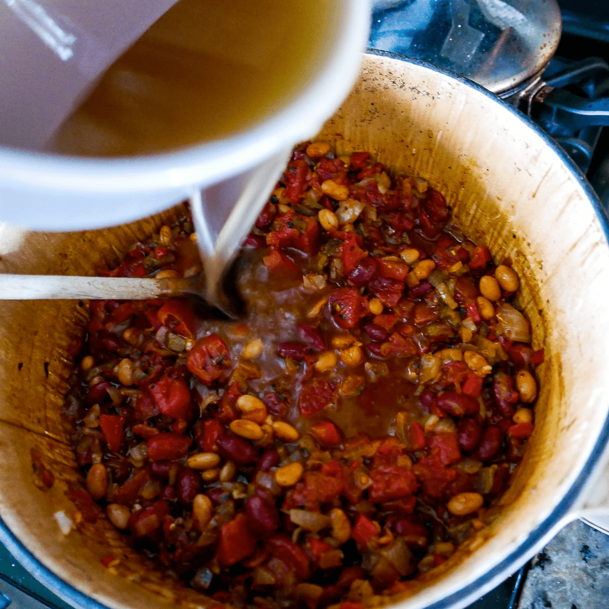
the bean located at (236, 449) width, estimated: 0.01 m
the diced tomato located at (209, 359) z distance from camera: 0.32 m
breadth of the diced tomato located at (209, 359): 0.02 m
estimated depth of the bean located at (236, 449): 0.31 m
estimated 3D distance, the chopped onion located at (309, 520) to the bean located at (236, 449): 0.04 m
